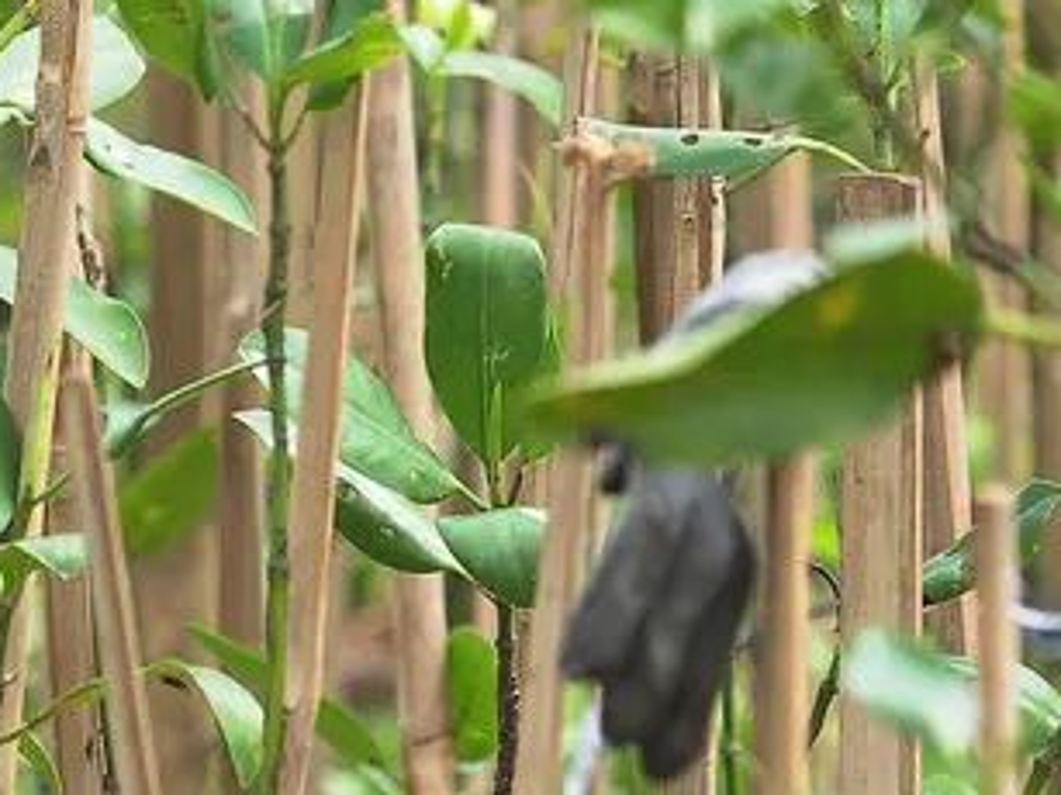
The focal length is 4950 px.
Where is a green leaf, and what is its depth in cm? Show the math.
Pixel: (782, 368)
Endpoints: (558, 430), (979, 305)
Size in pixels = √((979 - 558)² + (430 - 305)²) = 439 px
Physical size ≈ 13.1 cm
Distance from the camera = focal length · physical size / size in pixels = 4950 · 13.1 / 439 = 147.7 cm
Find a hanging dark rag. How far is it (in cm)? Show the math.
Pixel: (672, 568)
Endpoints: (651, 775), (748, 257)
Size in pixels = √((748 - 651)² + (775 - 257)²) = 527 px
Physical size ≈ 16.6 cm
Distance from the camera = focal length · physical size / size in pixels = 4950 · 16.6 / 527 = 155.9 cm
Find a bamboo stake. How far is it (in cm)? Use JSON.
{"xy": [319, 482], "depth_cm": 180.9}
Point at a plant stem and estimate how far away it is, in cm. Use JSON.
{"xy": [274, 610], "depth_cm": 182.2}
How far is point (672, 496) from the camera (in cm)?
156.1
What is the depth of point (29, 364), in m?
1.871
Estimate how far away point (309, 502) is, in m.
1.811
